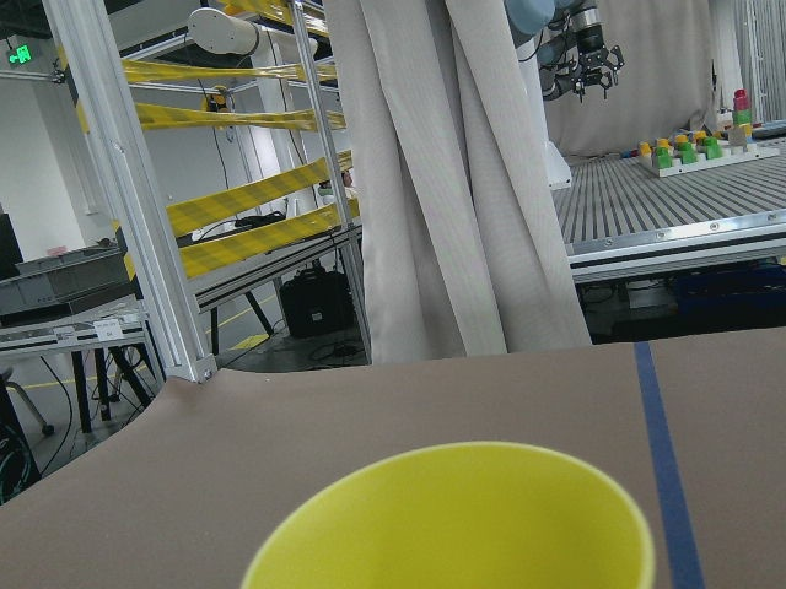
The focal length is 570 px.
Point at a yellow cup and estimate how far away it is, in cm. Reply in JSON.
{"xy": [473, 514], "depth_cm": 15.6}
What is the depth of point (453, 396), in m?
0.395
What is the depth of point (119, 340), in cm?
141.1
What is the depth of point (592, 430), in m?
0.311
